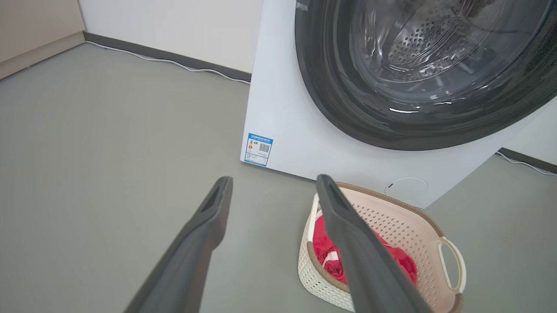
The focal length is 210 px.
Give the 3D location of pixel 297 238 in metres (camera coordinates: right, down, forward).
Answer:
(0.045, 0.176, 0.516)

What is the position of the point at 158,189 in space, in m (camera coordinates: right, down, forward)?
(-0.286, 0.054, 0.499)

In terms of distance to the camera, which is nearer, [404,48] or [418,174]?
[404,48]

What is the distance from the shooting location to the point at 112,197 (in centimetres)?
45.4

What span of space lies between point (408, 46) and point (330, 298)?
515 millimetres

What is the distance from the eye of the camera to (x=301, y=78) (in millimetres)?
448

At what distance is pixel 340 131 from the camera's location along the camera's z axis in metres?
0.51

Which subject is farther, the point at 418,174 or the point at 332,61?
the point at 418,174

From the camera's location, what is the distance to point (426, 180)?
1.851 feet

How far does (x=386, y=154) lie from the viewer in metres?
0.53

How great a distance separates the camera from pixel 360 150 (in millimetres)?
538

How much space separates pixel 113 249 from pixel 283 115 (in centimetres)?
45.3

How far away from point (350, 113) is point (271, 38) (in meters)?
0.22

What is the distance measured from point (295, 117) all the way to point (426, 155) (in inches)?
13.21

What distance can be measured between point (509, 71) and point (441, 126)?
0.478 feet

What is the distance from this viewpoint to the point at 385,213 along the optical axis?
1.692ft

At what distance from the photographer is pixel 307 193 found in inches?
25.05

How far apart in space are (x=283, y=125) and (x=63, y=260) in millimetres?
518

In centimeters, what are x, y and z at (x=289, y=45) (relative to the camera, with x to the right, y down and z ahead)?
(2.1, -23.8, 41.0)

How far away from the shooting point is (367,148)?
0.53 metres
